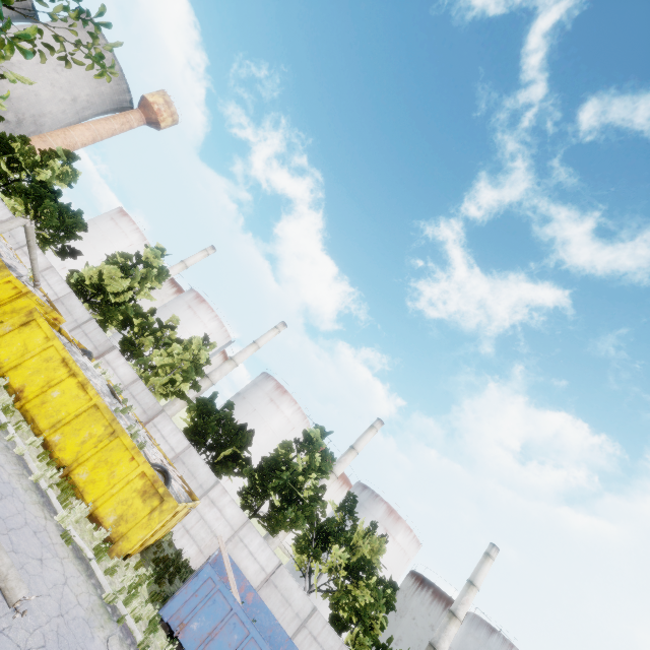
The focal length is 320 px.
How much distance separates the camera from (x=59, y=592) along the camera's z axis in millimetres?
8633

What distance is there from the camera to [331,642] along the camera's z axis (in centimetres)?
1730

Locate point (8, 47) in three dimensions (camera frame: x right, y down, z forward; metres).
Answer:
(-2.97, -2.60, 3.05)

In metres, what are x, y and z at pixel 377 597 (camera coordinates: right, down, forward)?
(3.41, 17.79, 21.20)

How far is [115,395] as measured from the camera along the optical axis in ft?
53.4

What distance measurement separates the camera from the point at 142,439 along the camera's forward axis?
605 inches

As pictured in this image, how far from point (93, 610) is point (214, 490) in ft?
34.7

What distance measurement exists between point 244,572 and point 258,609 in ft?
10.0

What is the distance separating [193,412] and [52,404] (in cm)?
1310

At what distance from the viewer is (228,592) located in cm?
1220

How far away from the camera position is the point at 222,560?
16.0 meters

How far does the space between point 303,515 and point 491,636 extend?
44.8 meters

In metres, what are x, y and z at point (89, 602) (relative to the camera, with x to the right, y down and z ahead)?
(-6.77, 8.00, 9.36)

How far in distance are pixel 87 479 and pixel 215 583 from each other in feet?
21.0

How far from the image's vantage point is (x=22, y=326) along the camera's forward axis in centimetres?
1509

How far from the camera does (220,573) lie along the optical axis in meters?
15.8

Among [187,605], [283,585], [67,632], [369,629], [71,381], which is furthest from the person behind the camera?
[369,629]

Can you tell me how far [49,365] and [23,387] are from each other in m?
1.22

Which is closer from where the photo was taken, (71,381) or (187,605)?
(187,605)

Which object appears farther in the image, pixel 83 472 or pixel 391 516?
pixel 391 516

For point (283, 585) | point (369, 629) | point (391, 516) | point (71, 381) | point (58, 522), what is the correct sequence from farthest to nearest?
point (391, 516) > point (369, 629) > point (283, 585) > point (71, 381) > point (58, 522)

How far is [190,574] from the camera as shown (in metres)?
16.4

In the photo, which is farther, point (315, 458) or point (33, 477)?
point (315, 458)
